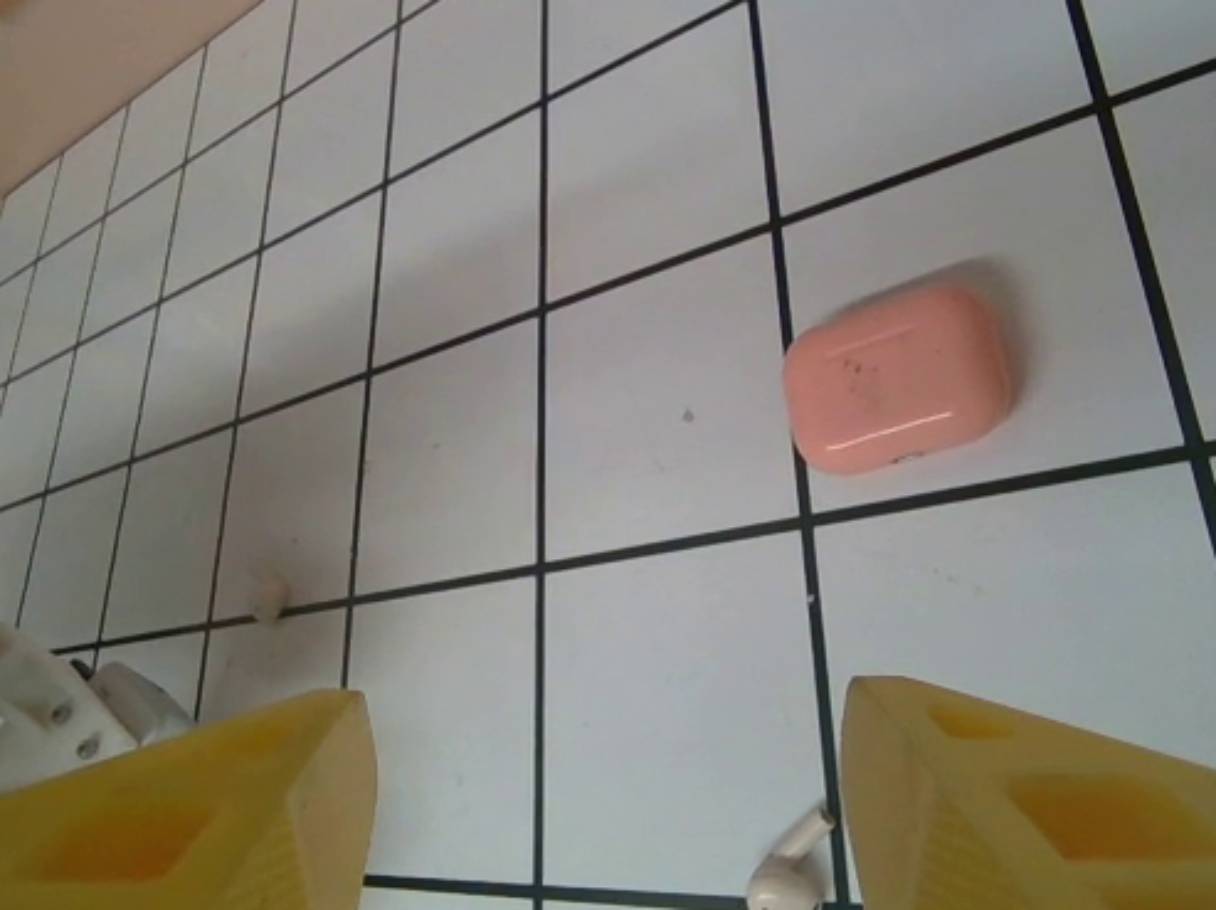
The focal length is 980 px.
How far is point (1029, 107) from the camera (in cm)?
27.9
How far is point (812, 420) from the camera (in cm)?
27.1
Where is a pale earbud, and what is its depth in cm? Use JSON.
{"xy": [783, 889], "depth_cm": 24.6}
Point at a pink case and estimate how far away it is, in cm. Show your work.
Location: (903, 378)
Opposite edges: (791, 408), (1002, 348)
Apparent size = √((1002 - 791)² + (408 - 348)²) = 219 px
Physical size ≈ 5.8 cm
Distance from the camera = focal length · physical size / apparent size = 980 · 5.8 / 219 = 26.0 cm
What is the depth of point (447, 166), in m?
0.445
